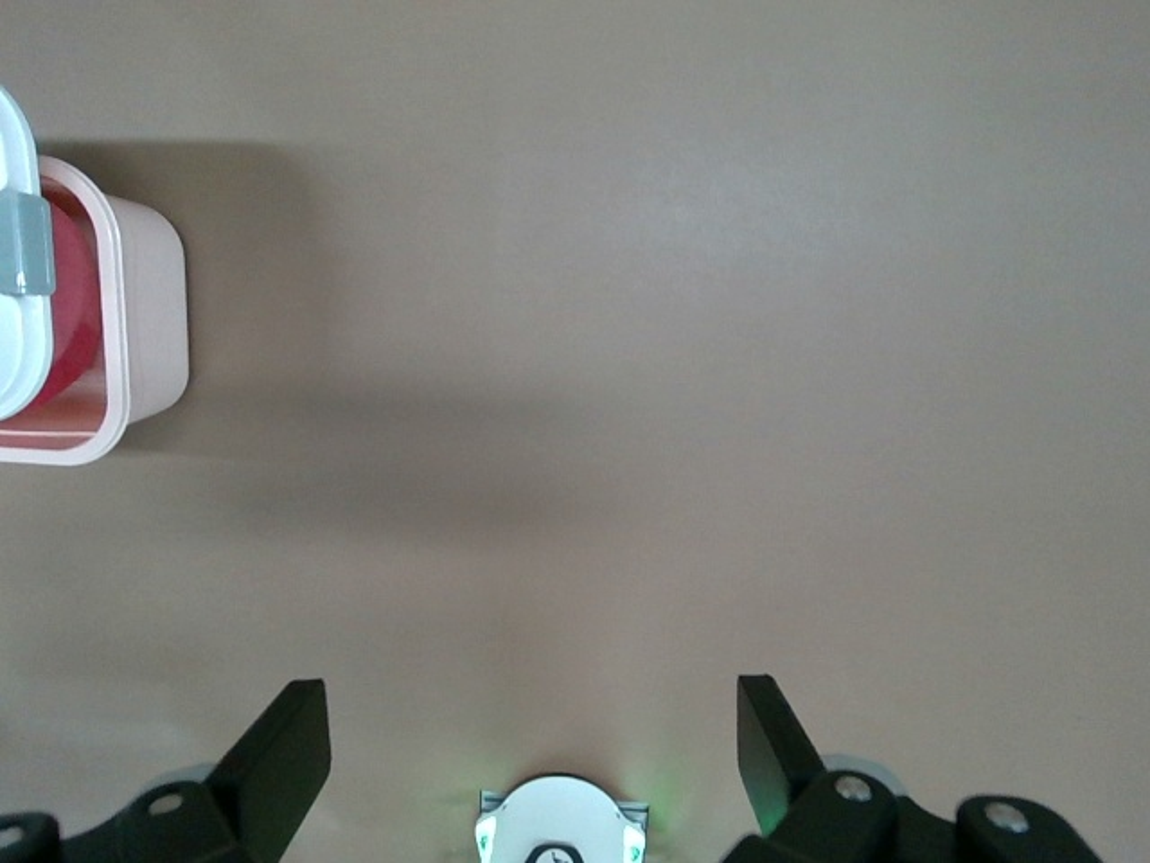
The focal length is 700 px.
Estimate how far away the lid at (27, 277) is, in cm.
46.7
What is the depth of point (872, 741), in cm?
74.0
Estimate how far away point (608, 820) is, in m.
0.737
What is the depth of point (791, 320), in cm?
65.0
